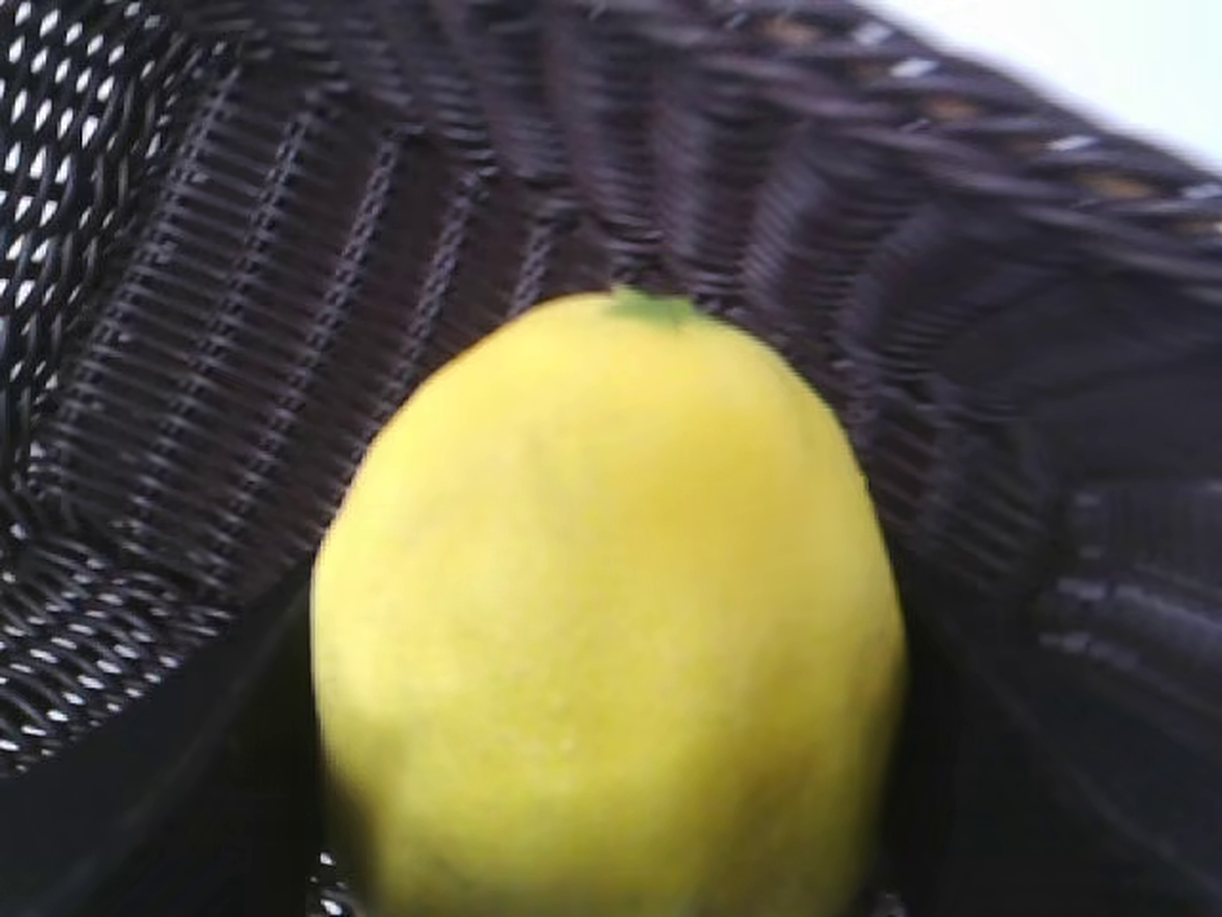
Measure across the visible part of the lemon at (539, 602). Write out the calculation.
Actual size: about 5.9 cm
Endpoints: (312, 602), (898, 602)
Size in pixels = 898 - 312 = 586 px
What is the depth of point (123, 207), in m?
0.25
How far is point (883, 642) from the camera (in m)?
0.09
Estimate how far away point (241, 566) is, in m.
0.25
